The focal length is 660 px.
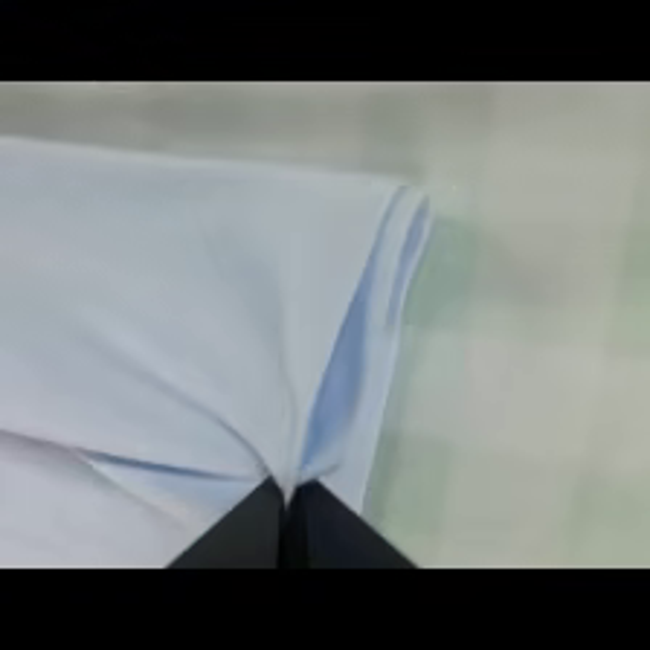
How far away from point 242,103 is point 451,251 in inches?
3.60

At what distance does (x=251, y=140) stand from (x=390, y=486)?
0.458 ft

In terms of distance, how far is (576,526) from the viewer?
0.24 meters

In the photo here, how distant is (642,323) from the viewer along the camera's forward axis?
0.693 feet

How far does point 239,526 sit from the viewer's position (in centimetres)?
15.0

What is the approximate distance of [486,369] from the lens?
0.766ft

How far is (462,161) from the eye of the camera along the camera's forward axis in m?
0.22

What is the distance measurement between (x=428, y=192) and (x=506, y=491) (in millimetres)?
111

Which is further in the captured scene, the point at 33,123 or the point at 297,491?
the point at 33,123

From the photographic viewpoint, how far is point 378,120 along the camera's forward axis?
0.734 feet

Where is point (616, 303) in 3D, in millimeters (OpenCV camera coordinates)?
(106, -18, 212)

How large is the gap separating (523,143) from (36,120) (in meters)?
0.19

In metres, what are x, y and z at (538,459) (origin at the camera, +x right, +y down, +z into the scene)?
(0.090, 0.035, 0.235)

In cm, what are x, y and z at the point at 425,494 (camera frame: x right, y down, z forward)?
(5.5, 5.1, 25.4)

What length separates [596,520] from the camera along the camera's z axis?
233mm

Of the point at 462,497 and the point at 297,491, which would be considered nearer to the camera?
the point at 297,491

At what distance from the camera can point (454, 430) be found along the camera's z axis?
24.4 centimetres

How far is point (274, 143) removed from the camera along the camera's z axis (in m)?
0.24

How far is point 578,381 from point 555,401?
0.034 feet
